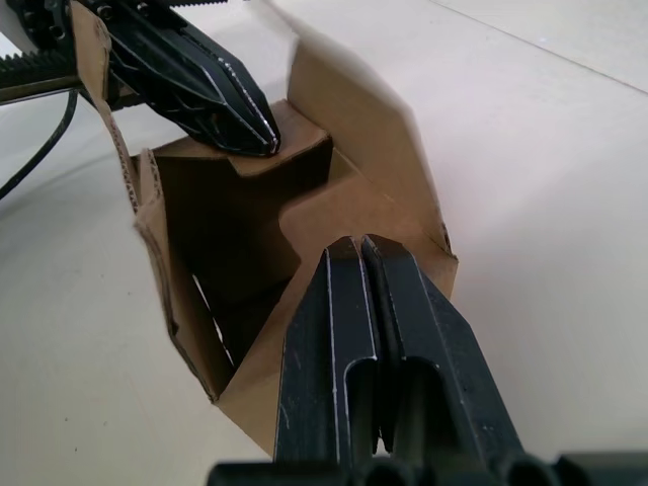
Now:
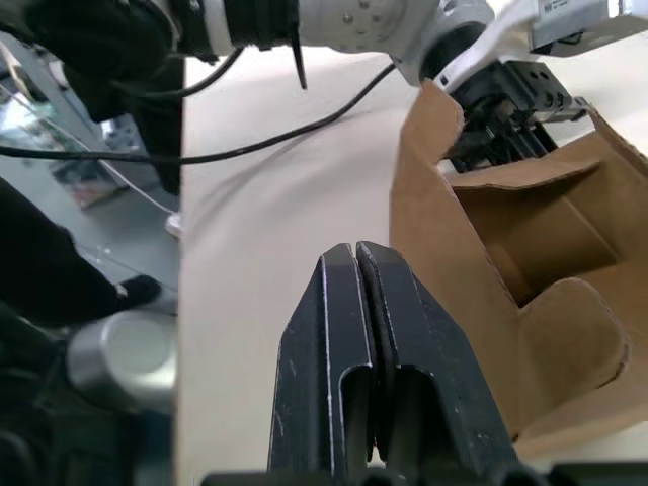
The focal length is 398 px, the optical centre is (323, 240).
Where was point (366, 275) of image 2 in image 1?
on the gripper
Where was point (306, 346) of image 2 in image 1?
on the gripper
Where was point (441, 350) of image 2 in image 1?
on the gripper
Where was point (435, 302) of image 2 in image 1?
on the gripper
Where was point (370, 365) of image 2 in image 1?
on the gripper
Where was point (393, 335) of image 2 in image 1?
on the gripper
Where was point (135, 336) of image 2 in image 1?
out of view
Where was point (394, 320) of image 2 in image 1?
on the gripper
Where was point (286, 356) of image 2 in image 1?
on the gripper
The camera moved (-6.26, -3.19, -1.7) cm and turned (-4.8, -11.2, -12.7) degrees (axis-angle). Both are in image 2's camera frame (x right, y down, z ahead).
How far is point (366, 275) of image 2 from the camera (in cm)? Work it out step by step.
Match in image 1: it moves with the camera, so can't triangulate
Estimated depth: about 7.6 cm
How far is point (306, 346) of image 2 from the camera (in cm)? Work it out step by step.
Match in image 1: it moves with the camera, so can't triangulate
Estimated depth: about 6.2 cm
